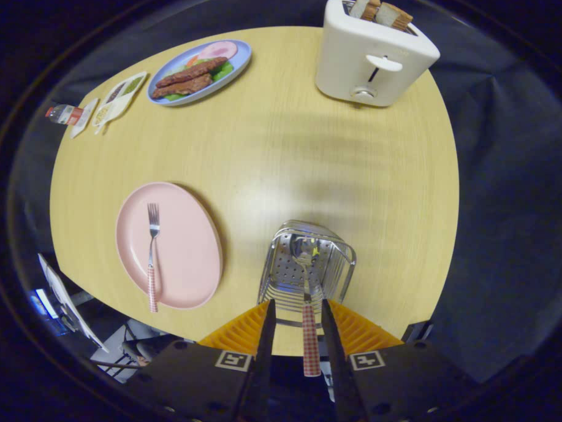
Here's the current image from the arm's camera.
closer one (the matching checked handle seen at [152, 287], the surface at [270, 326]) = surface at [270, 326]
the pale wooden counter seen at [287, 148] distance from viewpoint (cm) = 25
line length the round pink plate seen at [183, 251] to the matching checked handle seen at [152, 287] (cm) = 10
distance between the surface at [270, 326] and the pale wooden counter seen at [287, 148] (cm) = 23
